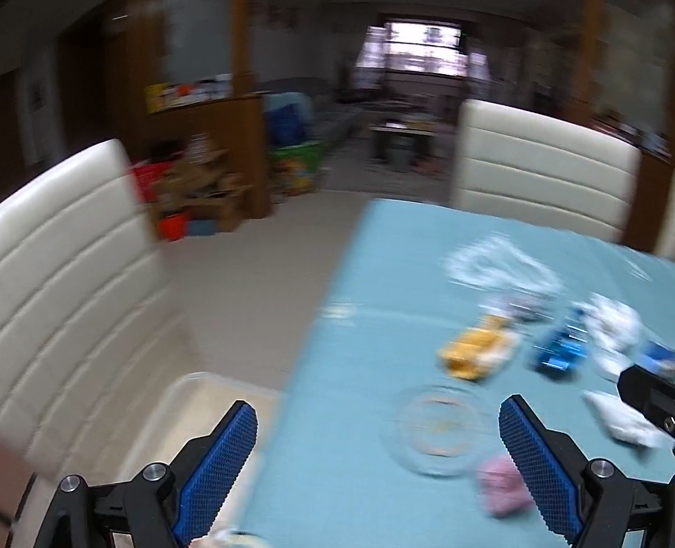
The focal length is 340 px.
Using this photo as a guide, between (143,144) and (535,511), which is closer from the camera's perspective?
(535,511)

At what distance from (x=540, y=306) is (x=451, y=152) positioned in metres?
3.973

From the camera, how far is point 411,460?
21.9cm

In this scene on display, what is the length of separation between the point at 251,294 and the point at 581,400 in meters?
1.532

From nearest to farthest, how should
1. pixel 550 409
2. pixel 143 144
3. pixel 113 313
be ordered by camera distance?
1. pixel 550 409
2. pixel 113 313
3. pixel 143 144

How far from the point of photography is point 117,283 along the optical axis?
0.426 metres

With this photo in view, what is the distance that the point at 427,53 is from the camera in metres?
4.712

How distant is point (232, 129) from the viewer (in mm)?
1975

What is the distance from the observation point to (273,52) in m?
3.532

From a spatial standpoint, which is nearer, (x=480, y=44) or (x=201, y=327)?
(x=201, y=327)

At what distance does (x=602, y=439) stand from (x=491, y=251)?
31.0 centimetres

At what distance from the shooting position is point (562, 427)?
22.2 cm

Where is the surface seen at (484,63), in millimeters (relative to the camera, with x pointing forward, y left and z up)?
(4386, -2246, 3559)

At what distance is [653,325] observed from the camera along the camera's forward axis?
1.022ft

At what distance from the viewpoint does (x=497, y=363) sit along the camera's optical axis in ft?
0.898

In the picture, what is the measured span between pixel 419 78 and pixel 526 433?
20.062 ft

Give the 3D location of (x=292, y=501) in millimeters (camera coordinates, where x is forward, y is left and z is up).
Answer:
(197, 37, -157)

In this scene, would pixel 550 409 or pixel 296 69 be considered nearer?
pixel 550 409

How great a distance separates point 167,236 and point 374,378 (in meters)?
2.240

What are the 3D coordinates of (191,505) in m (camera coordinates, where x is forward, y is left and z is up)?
(0.063, 0.038, -0.055)

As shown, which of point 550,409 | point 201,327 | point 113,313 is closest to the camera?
point 550,409

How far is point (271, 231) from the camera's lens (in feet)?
7.041

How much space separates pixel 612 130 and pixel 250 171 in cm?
235.0
